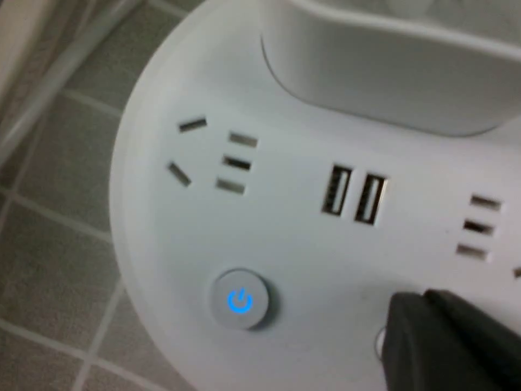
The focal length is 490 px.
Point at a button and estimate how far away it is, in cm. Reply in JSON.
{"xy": [240, 291], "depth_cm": 12.7}
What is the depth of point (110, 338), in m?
0.163
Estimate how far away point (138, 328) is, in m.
0.162
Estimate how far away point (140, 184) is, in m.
0.134
